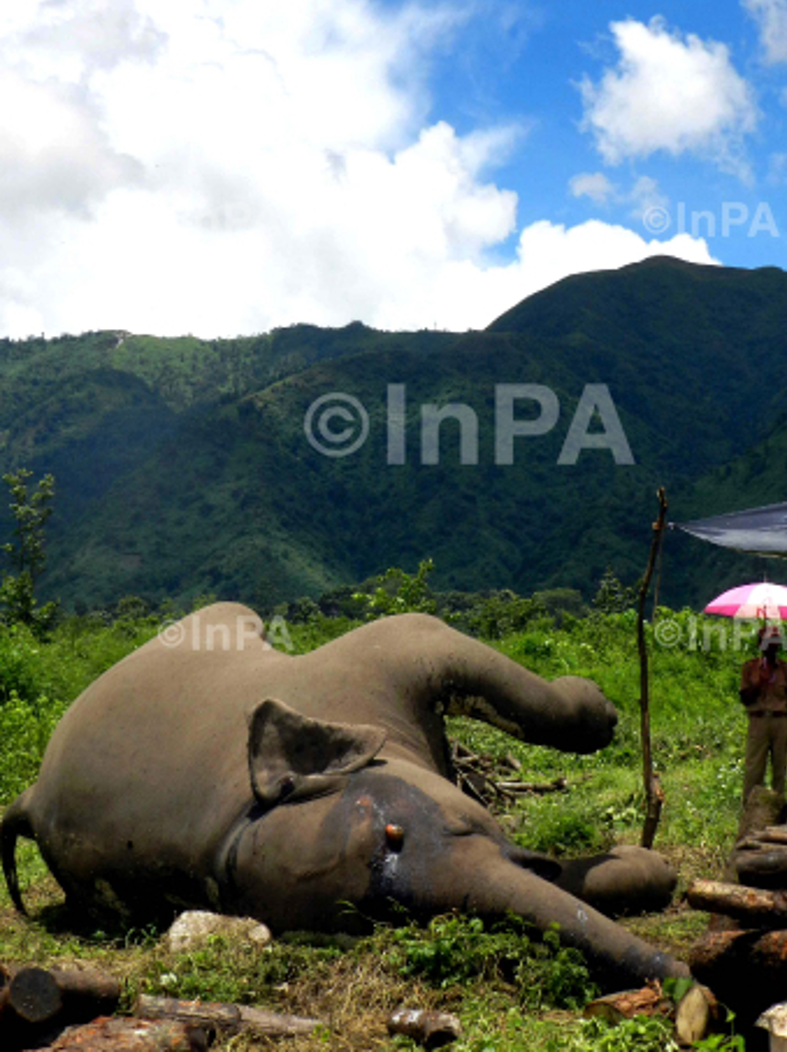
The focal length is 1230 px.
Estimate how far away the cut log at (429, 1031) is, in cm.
484.4
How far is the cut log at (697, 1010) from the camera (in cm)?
465.6
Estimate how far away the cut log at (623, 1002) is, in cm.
489.1
